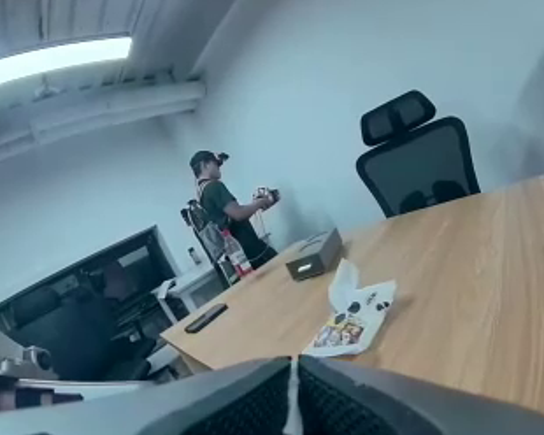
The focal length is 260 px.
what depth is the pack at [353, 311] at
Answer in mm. 384 mm
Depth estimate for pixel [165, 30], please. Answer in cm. 227.4 cm
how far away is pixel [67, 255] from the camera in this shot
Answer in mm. 2346 mm
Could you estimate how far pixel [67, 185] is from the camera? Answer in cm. 243.6 cm
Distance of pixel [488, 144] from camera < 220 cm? yep
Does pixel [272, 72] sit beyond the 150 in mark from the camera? nope
